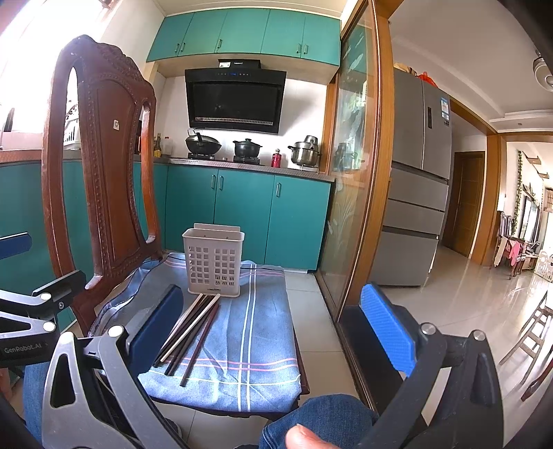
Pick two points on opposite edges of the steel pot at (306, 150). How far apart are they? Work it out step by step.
Actual span ≈ 26.5 cm
Opposite edges: (291, 156), (319, 149)
Span in the image = √((319 − 291)² + (156 − 149)²) = 29 px
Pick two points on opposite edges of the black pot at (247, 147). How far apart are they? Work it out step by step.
Actual span ≈ 21.2 cm
Opposite edges: (234, 147), (260, 147)
Span in the image = 260 − 234 = 26 px
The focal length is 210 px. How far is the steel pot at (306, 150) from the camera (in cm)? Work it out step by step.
Depth = focal length × actual span ÷ span in the image = 210 × 26.5 ÷ 29 = 191.9 cm
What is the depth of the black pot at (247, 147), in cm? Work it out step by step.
Depth = focal length × actual span ÷ span in the image = 210 × 21.2 ÷ 26 = 171.2 cm
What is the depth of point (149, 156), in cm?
53.3
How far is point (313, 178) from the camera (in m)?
1.52
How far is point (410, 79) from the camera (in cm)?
116.8
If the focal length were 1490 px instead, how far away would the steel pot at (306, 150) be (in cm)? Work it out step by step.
Depth = focal length × actual span ÷ span in the image = 1490 × 26.5 ÷ 29 = 1361.6 cm
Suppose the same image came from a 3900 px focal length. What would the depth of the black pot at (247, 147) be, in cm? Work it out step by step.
Depth = focal length × actual span ÷ span in the image = 3900 × 21.2 ÷ 26 = 3180.0 cm
